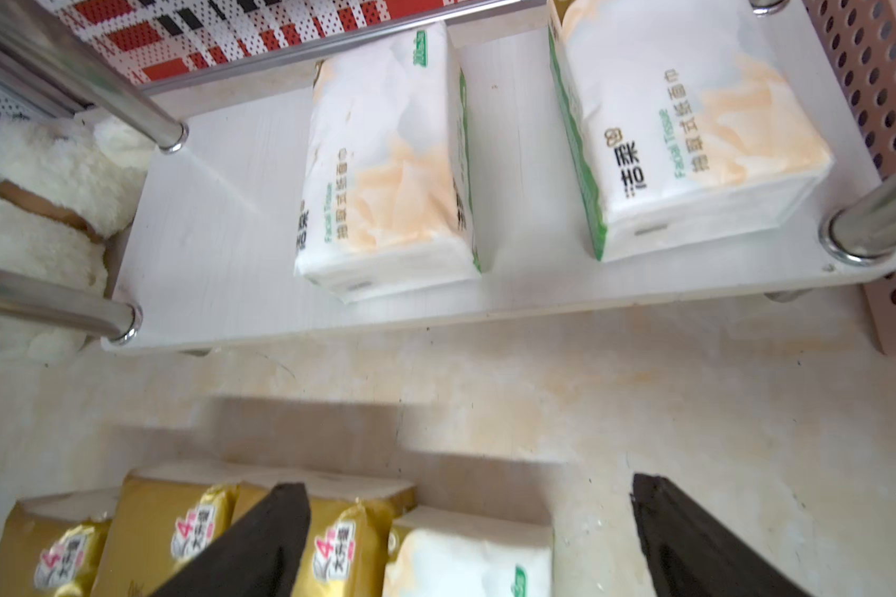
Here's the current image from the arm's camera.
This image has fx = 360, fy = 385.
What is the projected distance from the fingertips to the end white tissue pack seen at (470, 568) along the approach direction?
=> about 0.046 m
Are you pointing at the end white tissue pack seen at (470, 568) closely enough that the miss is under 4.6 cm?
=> no
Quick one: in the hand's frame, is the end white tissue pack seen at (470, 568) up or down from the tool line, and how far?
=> 0.107 m down
